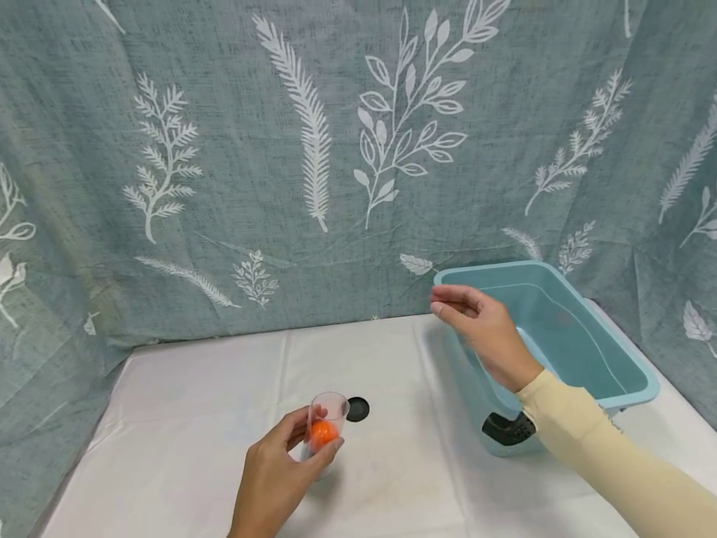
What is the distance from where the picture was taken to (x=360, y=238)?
2.110 ft

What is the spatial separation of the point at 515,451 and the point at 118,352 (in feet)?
2.333

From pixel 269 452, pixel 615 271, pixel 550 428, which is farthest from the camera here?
pixel 615 271

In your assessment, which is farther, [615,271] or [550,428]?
[615,271]

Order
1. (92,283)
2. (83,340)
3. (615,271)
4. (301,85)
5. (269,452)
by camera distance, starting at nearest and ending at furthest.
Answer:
(269,452) < (301,85) < (83,340) < (92,283) < (615,271)

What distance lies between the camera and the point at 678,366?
0.602 m

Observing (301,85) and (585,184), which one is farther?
(585,184)

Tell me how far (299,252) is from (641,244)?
0.646m

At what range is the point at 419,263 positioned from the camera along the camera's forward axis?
709 mm

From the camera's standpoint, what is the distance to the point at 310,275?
683mm

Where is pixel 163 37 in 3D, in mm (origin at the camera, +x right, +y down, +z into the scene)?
(-217, -288, 437)

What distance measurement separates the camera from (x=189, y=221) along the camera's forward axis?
23.52 inches

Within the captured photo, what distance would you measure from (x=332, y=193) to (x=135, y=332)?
0.476m

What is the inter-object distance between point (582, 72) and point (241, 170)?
1.675 ft

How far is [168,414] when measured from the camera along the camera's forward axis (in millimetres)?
648

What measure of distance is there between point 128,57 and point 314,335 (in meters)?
0.563

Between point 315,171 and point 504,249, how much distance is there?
0.406 metres

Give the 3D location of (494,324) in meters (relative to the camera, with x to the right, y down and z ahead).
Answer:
(0.149, 0.068, 0.395)

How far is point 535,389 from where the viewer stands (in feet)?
1.204

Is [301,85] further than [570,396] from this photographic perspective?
Yes

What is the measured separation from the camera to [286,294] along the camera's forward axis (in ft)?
2.321

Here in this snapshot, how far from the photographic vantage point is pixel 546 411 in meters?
0.353

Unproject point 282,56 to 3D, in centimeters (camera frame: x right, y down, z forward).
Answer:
(-9.0, -28.4, 45.4)
